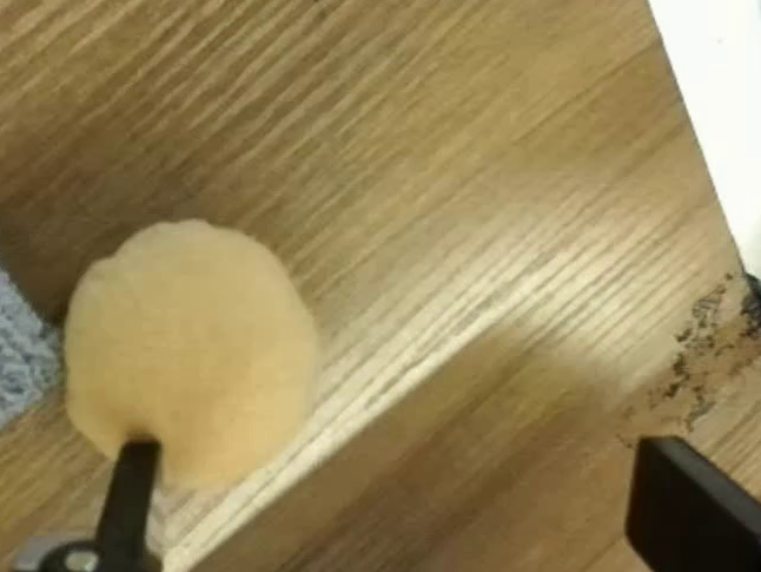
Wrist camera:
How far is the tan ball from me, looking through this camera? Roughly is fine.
about 16 centimeters
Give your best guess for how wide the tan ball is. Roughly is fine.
about 5 centimeters
